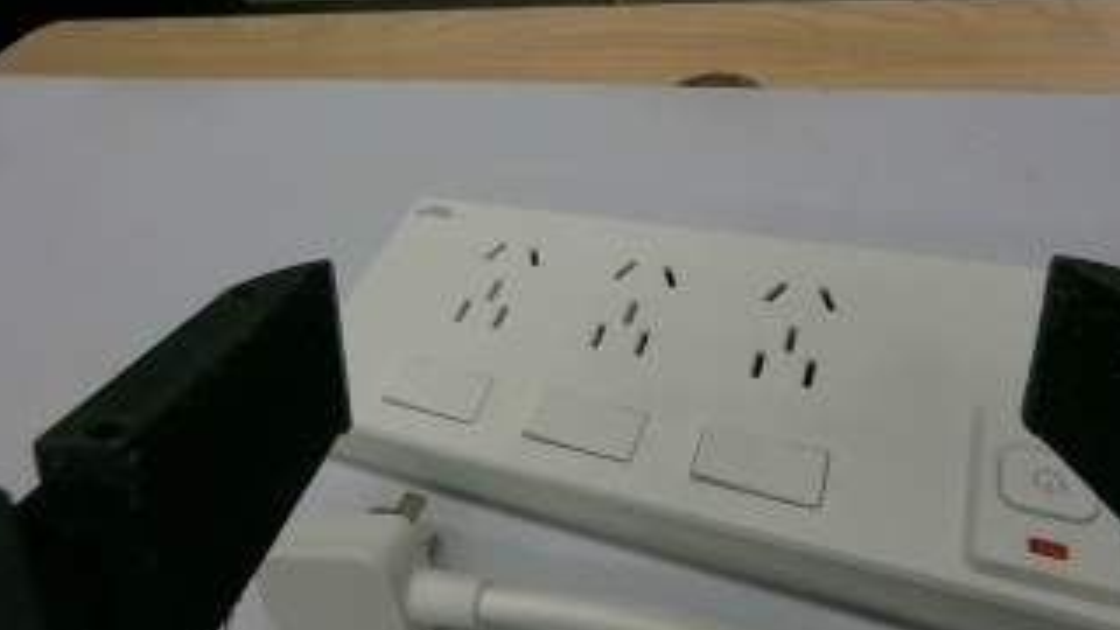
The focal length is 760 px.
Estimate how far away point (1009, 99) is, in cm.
27.1
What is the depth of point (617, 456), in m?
0.181
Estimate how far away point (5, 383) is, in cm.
28.2
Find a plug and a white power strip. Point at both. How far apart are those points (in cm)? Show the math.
Plug: at (344, 561), depth ≈ 16.4 cm
White power strip: at (729, 397), depth ≈ 18.6 cm
Difference across the image ≈ 9.2 cm
Depth difference = 18.6 - 16.4 = 2.2 cm
Straight-line distance = √(difference across the image² + depth difference²) = √(9.2² + 2.2²) = 9.5 cm
